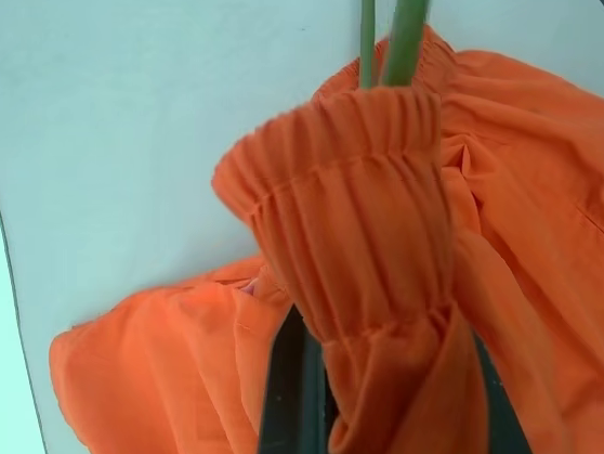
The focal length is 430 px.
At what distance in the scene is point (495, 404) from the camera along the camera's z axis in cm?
6.6

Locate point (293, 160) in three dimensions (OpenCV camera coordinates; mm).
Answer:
(-1, -10, 63)

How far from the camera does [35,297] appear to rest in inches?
10.91

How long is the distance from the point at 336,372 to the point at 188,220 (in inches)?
8.38

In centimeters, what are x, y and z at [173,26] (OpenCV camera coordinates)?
(-8.7, -13.6, 29.3)

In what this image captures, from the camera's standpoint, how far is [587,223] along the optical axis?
0.146 meters

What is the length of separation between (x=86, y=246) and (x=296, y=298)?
25.4cm

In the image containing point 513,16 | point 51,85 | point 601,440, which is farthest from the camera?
point 51,85

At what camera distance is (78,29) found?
12.56 inches

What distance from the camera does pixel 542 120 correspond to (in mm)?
152

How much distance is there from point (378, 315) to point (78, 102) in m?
0.314

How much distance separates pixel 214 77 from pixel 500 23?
17.0 centimetres

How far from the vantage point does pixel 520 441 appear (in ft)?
0.205

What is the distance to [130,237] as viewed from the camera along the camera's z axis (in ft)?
0.892

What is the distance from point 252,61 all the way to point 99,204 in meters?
0.136

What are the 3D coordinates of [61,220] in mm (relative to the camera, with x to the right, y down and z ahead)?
(-161, -4, 290)

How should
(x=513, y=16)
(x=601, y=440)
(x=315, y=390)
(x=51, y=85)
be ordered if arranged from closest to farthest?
(x=315, y=390)
(x=601, y=440)
(x=513, y=16)
(x=51, y=85)

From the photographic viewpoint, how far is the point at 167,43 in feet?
0.958

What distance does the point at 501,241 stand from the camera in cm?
14.6

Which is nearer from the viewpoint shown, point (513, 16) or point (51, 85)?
point (513, 16)

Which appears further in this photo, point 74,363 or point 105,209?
point 105,209

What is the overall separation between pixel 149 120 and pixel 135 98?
2.2cm

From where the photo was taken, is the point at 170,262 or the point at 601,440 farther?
the point at 170,262
